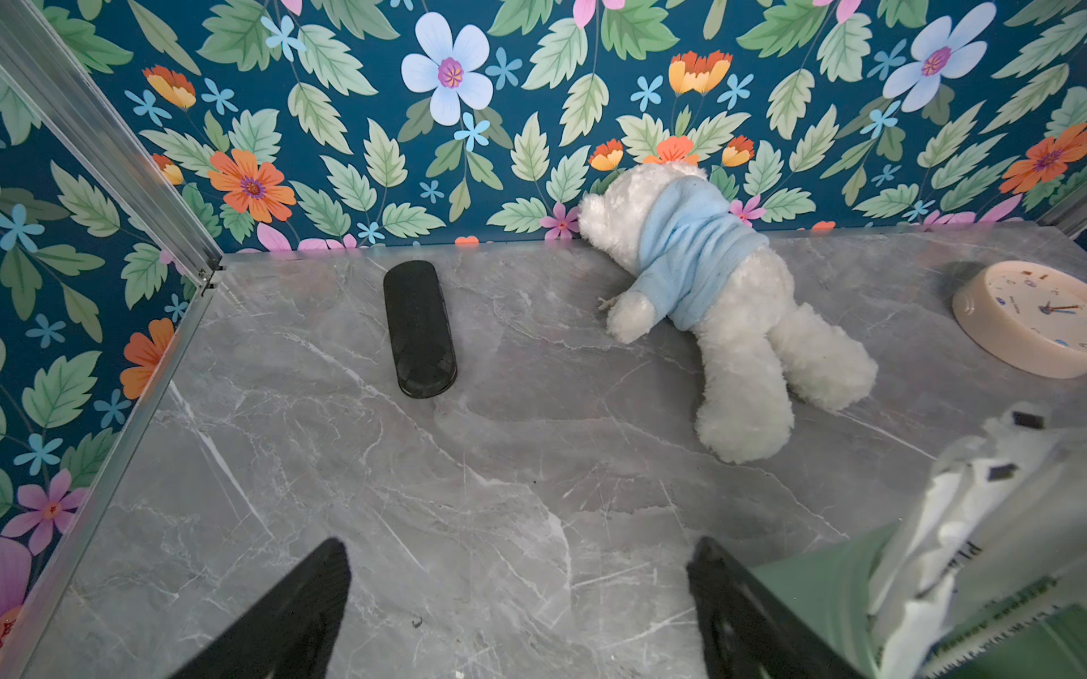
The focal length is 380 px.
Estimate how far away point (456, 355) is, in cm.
40.6
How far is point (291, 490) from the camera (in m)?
0.330
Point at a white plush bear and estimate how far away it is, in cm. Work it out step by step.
Location: (704, 265)
Endpoints: (608, 188), (790, 402)
Size in the image = sqrt((790 - 608)^2 + (402 - 188)^2) = 281 px
Real size ≈ 25.6 cm
Distance from the camera = focal length * real size / size in the image = 380 * 25.6 / 281 = 34.6 cm
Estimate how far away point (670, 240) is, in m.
0.364
